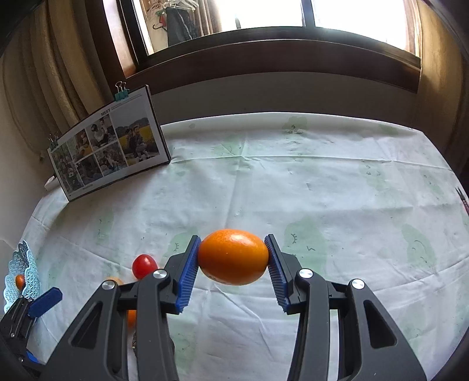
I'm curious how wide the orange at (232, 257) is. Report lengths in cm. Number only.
4.2
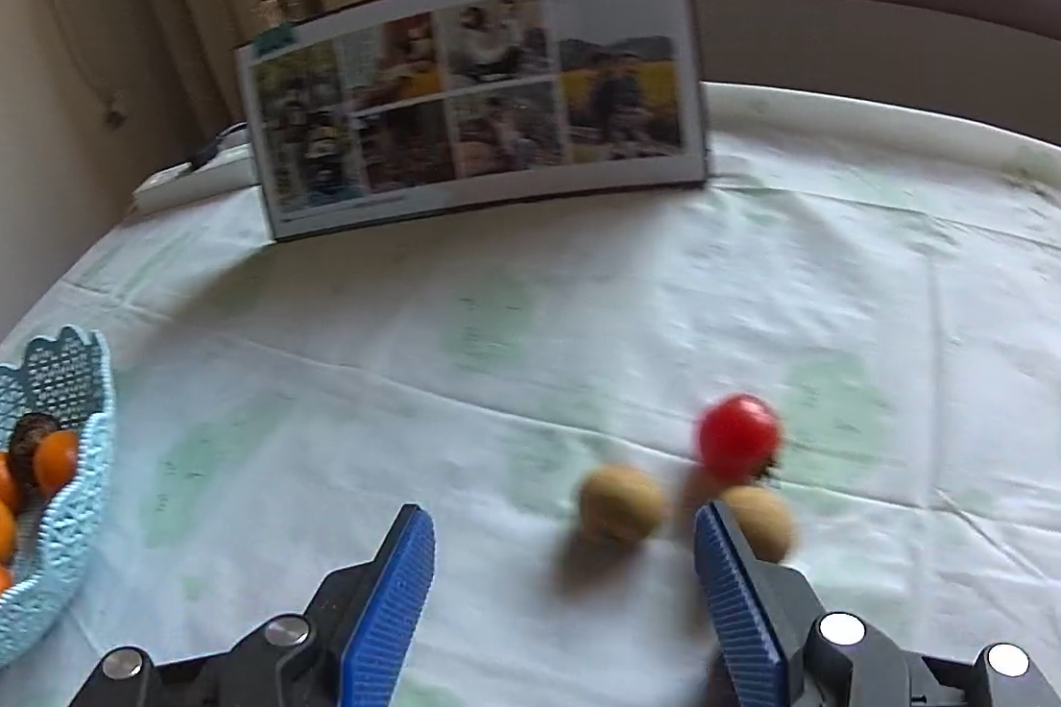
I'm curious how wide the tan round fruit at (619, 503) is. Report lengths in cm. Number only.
2.6
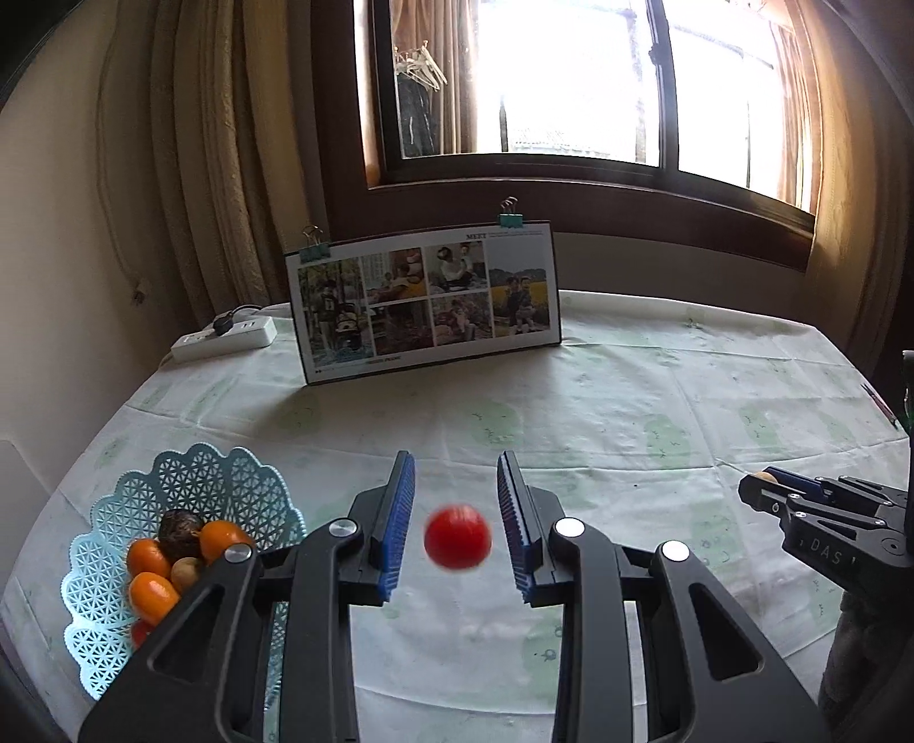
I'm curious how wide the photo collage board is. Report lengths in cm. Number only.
14.1
